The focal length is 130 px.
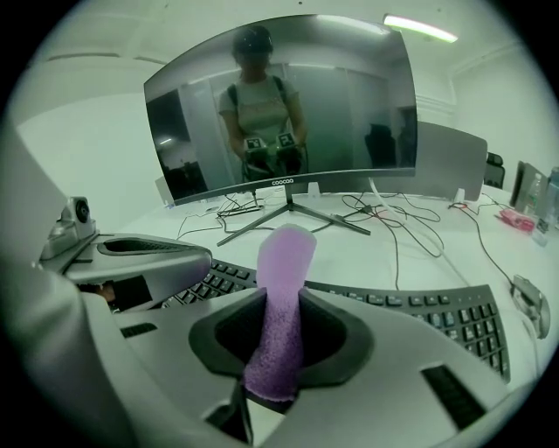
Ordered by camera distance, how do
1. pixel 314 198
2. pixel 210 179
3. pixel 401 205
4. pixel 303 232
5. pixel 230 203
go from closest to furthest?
pixel 303 232 → pixel 210 179 → pixel 401 205 → pixel 314 198 → pixel 230 203

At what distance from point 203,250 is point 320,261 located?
17.0cm

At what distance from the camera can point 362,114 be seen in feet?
0.587

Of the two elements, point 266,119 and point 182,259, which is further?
point 266,119

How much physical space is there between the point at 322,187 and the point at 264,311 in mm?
441

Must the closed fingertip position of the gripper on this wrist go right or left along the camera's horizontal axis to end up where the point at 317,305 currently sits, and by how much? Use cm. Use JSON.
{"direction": "right", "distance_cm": 2.8}

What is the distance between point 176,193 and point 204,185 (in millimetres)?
100

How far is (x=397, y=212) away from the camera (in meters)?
0.281

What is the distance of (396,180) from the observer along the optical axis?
339 mm

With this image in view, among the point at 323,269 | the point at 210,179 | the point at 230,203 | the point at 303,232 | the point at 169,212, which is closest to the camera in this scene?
the point at 303,232

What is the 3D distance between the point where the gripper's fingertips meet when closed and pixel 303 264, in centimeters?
3.1

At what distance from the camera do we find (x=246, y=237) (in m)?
0.300

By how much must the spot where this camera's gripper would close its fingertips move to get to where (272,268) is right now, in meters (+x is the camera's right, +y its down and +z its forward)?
(-0.001, -0.014, 0.006)

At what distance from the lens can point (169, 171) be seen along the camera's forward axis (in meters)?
0.261

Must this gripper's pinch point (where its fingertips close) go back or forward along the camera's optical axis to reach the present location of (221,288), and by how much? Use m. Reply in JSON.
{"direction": "forward", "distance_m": 0.040}

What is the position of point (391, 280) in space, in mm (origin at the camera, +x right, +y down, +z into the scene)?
(149, 77, 141)

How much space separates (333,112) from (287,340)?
0.317 m

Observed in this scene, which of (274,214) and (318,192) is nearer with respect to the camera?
(274,214)

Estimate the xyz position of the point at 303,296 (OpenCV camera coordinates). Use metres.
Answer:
(0.015, 0.052, 0.087)

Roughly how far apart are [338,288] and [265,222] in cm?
25.5

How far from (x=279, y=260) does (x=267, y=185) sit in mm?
192

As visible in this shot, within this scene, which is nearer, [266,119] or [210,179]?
[266,119]

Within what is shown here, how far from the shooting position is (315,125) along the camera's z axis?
0.664ft

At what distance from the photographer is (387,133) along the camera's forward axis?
0.189 m

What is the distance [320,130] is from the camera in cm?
20.7

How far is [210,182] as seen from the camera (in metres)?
0.273

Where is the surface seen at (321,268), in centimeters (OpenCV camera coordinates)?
(6.0, 6.7, 19.0)
